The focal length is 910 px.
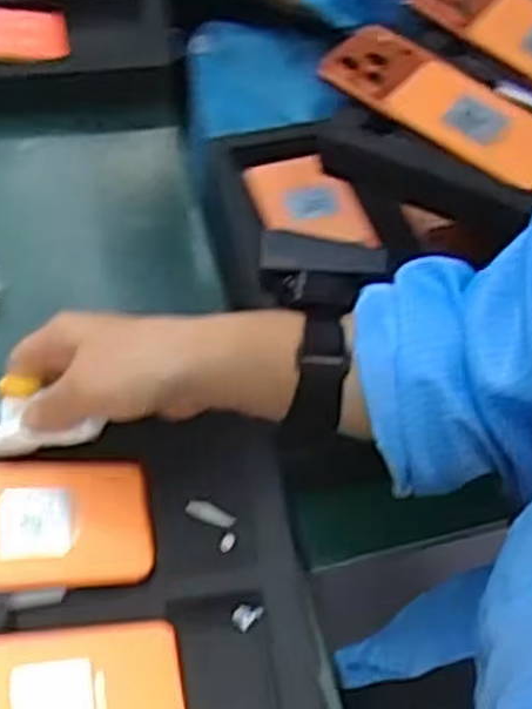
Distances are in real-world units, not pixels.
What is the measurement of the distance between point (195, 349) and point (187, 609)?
13.6 cm

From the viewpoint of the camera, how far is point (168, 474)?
534mm

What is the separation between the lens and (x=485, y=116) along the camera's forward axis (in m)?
0.612

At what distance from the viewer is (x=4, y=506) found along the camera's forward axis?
49.4cm

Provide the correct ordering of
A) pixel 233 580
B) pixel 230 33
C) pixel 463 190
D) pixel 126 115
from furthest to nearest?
pixel 230 33 > pixel 126 115 > pixel 463 190 > pixel 233 580

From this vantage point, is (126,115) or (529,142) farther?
(126,115)

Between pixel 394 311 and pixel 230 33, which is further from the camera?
pixel 230 33

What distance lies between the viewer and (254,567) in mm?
477

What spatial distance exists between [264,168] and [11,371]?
347mm

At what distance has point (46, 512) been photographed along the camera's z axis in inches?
19.54

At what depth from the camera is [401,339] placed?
45.6 cm

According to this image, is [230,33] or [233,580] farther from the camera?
[230,33]

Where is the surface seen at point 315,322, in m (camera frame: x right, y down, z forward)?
(0.026, -0.015, 0.470)

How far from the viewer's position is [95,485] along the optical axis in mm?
519

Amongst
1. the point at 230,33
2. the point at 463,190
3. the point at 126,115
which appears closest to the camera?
the point at 463,190

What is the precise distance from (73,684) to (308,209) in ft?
1.491

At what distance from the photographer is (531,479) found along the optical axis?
18.13 inches

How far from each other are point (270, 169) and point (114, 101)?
147 millimetres

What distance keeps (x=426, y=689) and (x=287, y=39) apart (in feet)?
2.265

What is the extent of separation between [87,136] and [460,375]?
0.449 metres

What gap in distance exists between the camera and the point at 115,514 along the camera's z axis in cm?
50.7

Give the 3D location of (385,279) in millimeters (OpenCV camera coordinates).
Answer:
(64, -38, 484)

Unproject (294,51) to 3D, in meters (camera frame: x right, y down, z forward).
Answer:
(0.031, -0.310, 0.975)
